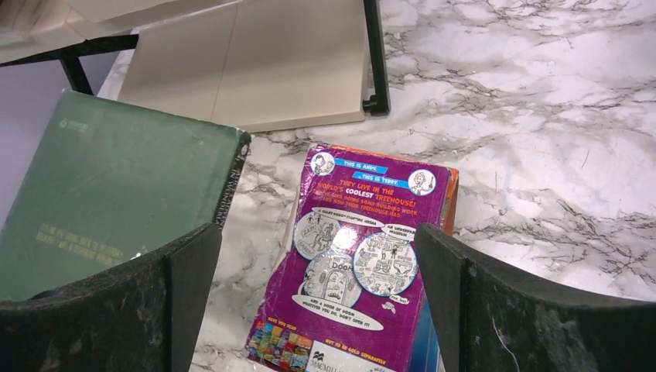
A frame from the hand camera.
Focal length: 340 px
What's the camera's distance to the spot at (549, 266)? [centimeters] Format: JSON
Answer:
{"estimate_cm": 30.9}
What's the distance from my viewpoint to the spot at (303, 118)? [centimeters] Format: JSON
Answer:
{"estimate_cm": 44.1}
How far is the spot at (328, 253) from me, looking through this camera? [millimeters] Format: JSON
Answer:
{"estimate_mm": 286}
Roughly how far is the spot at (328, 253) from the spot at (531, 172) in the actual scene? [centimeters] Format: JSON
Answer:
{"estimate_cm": 22.7}
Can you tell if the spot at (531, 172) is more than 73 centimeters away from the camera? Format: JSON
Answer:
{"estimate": false}
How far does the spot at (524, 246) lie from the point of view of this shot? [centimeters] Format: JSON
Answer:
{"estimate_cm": 32.2}
